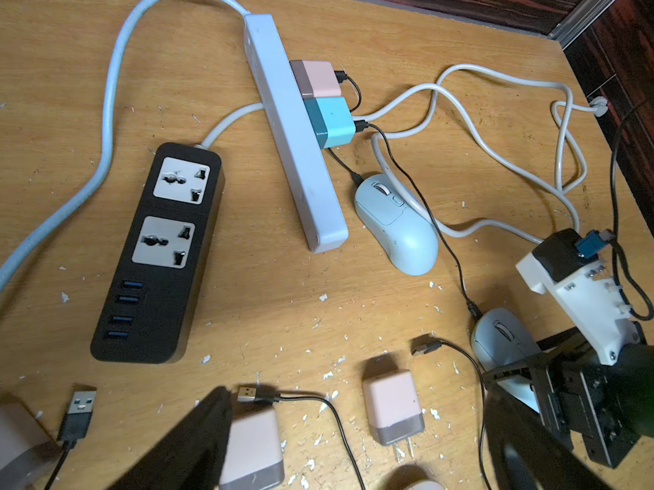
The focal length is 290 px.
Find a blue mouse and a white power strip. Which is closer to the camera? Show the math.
Blue mouse: at (403, 231), depth ≈ 27.8 cm
White power strip: at (322, 222), depth ≈ 23.9 cm
Comparison: 23.9 < 27.8
Closer to the camera: white power strip
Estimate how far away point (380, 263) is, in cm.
29.6
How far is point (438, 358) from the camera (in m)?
0.285
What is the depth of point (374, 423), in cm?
23.2
